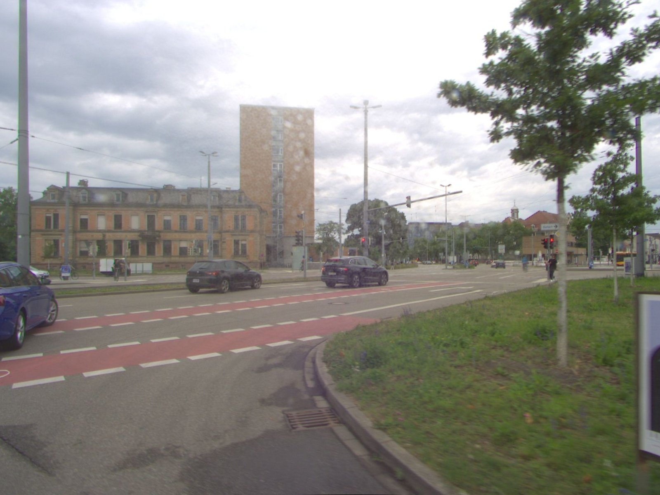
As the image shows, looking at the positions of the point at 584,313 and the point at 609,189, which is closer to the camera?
the point at 584,313

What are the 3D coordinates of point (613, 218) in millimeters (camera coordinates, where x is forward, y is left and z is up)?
(12618, -9141, 911)

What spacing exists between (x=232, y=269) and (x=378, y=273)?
26.7ft

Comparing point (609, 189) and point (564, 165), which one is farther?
point (609, 189)

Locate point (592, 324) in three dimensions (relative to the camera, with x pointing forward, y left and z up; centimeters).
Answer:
(880, -591, -167)

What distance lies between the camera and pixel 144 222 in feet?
232

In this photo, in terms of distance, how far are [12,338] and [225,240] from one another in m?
65.6

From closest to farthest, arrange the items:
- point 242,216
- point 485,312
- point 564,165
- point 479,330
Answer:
point 564,165 < point 479,330 < point 485,312 < point 242,216

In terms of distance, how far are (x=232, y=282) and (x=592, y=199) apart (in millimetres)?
14358

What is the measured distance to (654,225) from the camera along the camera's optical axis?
11867 millimetres

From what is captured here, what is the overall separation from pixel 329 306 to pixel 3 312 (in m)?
8.22

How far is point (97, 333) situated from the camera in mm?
8600

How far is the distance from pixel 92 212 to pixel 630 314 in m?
76.5

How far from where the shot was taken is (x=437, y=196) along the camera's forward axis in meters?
29.7

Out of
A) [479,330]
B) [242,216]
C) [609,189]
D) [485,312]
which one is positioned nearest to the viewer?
[479,330]

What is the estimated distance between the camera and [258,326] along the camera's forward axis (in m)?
9.23

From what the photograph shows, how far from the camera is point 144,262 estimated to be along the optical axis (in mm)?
70289

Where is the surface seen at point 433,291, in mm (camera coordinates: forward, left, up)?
(18678, -4857, -2005)

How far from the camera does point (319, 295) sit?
16.8m

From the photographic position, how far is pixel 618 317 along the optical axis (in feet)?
32.6

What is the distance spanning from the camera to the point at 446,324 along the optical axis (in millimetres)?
8022

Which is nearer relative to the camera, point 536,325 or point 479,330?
point 479,330

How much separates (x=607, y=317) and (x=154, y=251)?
72.2 metres
